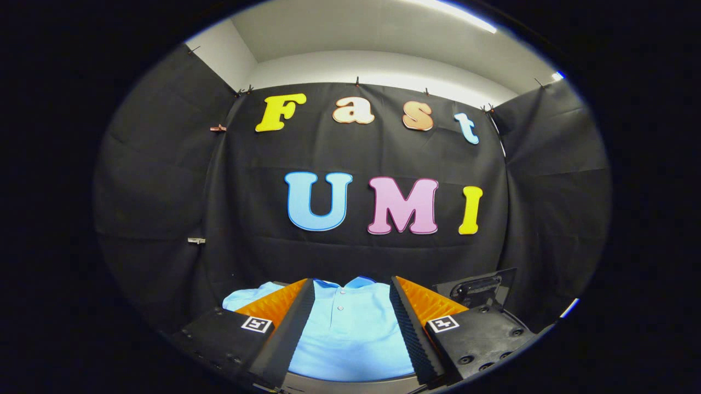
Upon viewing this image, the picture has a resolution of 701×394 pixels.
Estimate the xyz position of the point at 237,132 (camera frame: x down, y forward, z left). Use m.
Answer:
(-0.493, 0.823, 0.698)

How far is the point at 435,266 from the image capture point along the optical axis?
32.25 inches

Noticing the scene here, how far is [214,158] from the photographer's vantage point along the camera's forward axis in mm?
766

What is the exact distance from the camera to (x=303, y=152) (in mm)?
838

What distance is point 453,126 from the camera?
90.6 cm

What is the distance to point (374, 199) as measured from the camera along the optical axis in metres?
0.847

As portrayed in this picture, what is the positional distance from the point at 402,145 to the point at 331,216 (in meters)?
0.555

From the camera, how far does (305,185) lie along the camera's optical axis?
2.705 ft

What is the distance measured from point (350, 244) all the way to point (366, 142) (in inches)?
23.18

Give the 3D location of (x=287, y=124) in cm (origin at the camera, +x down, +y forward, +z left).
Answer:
(-50.4, 84.5, 36.7)

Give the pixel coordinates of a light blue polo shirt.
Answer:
[350,334]

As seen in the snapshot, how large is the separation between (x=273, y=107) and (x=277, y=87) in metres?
0.235

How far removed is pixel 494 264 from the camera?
0.817 m

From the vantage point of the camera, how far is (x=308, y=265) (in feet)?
2.602

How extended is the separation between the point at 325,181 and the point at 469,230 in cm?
83.8

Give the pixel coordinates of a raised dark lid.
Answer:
(482, 287)
